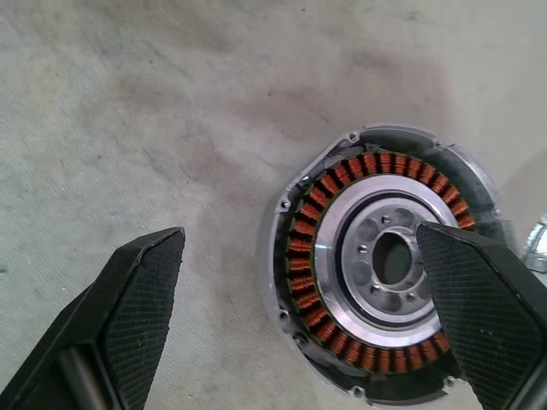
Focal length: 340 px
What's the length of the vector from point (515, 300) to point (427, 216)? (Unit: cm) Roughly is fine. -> 6 cm or so.
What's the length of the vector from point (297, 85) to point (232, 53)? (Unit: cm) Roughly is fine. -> 3 cm or so.
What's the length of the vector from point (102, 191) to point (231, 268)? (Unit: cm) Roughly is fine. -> 5 cm or so.
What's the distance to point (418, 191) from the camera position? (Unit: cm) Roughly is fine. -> Approximately 11 cm.
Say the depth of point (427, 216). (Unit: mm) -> Maybe 115 mm.
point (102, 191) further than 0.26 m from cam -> No
